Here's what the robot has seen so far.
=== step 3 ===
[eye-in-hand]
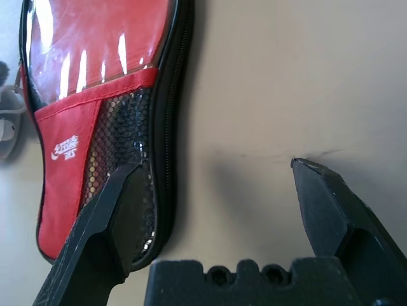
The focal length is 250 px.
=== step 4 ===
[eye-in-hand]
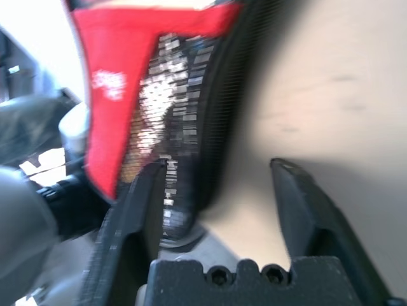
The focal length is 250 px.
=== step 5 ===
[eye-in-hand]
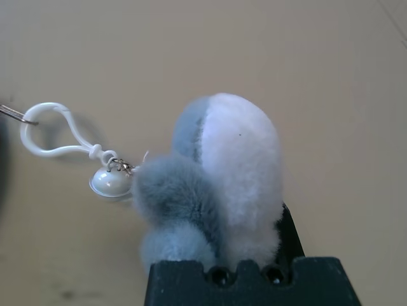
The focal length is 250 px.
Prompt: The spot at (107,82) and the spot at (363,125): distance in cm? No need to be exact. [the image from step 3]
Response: Roughly 17 centimeters.

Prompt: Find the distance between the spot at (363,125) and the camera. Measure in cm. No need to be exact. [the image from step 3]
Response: Maybe 13 centimeters.

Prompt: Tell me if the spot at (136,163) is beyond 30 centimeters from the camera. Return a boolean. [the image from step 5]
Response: false

